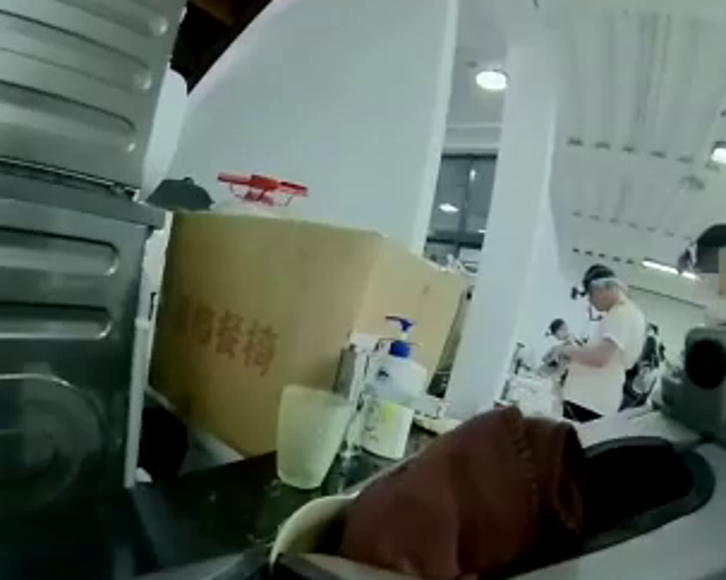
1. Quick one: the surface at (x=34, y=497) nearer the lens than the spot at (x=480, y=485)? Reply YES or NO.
NO.
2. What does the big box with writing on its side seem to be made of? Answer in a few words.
Brown cardboard
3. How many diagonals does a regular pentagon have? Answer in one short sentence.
A regular pentagon has five diagonals.
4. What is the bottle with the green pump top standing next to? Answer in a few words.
The pump top is blue, not green; a cup is nearby
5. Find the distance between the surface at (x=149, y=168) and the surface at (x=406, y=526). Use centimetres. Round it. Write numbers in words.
Fifty-nine centimetres.
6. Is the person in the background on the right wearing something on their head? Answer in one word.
Yes
